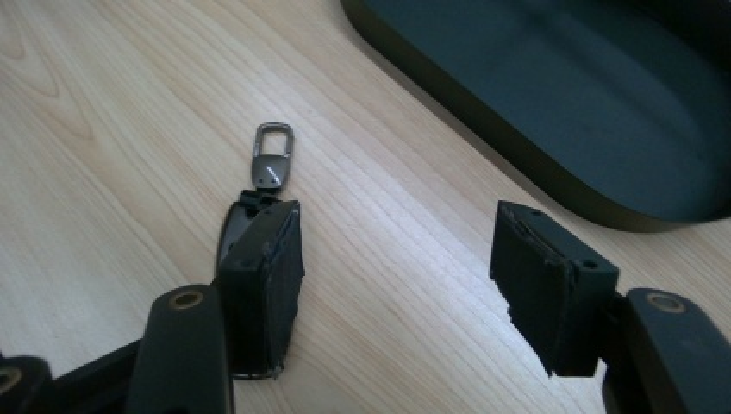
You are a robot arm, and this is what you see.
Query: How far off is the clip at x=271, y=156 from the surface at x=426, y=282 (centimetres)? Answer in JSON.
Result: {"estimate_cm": 11.2}
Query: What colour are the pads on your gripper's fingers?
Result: Black
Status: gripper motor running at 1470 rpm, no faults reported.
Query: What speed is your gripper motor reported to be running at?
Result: My gripper motor is reported to be running at 1470 rpm.
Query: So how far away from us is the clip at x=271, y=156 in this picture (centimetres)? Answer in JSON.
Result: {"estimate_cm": 21.4}
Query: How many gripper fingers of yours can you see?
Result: Two fingers
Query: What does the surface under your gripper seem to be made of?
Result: It seems to be made of wood or a wood-look laminate.
